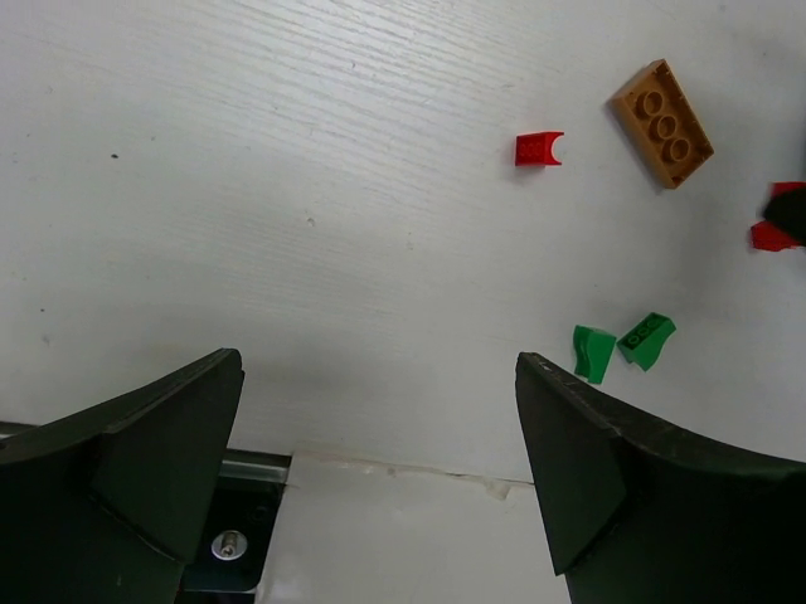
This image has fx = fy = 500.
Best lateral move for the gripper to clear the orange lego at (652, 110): left.
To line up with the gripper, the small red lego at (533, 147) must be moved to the left in this image.
